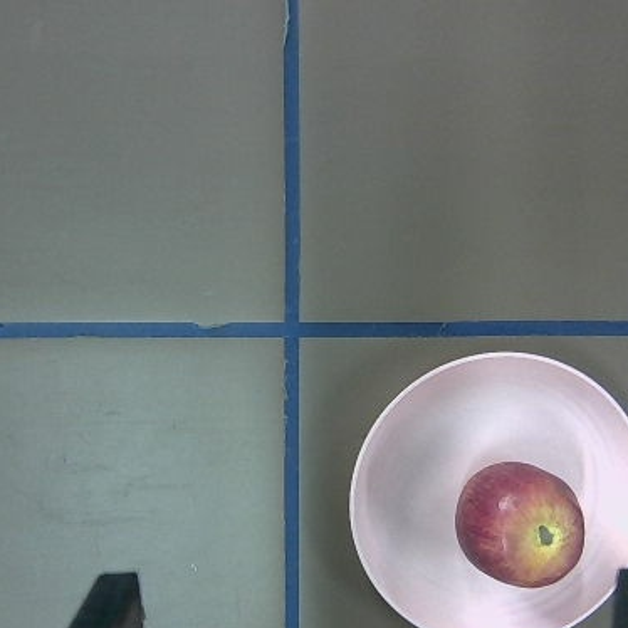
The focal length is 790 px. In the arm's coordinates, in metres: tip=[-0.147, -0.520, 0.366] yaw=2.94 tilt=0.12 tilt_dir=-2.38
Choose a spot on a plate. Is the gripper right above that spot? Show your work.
Plate: pixel (432, 506)
Spot straight below the gripper: (313, 398)
Error right in the picture: about 0.078 m
Error up in the picture: about -0.074 m
Picture right, in the arm's axes = (cos(yaw), sin(yaw)) = (cos(2.94), sin(2.94)) = (-0.980, 0.200)
Picture up, in the arm's axes = (-sin(yaw), cos(yaw)) = (-0.200, -0.980)
Move = error right * picture right + error up * picture up = 0.078 * (-0.980, 0.200) + (-0.074) * (-0.200, -0.980) = (-0.062, 0.088) m
New position = tip + move = (-0.147, -0.520) + (-0.062, 0.088) = (-0.209, -0.432) m
Length of the move = sqrt((-0.062)^2 + 0.088^2) = 0.108 m
Lined up (within 0.02 m)? 0.108 >= 0.02, so no
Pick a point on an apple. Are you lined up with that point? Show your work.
Apple: pixel (523, 526)
Spot straight below the gripper: (313, 398)
Error right in the picture: about 0.121 m
Error up in the picture: about -0.071 m
Picture right, in the arm's axes = (cos(yaw), sin(yaw)) = (cos(2.94), sin(2.94)) = (-0.980, 0.200)
Picture up, in the arm's axes = (-sin(yaw), cos(yaw)) = (-0.200, -0.980)
Move = error right * picture right + error up * picture up = 0.121 * (-0.980, 0.200) + (-0.071) * (-0.200, -0.980) = (-0.104, 0.094) m
New position = tip + move = (-0.147, -0.520) + (-0.104, 0.094) = (-0.251, -0.426) m
Length of the move = sqrt((-0.104)^2 + 0.094^2) = 0.140 m
Lined up (within 0.02 m)? 0.140 >= 0.02, so no
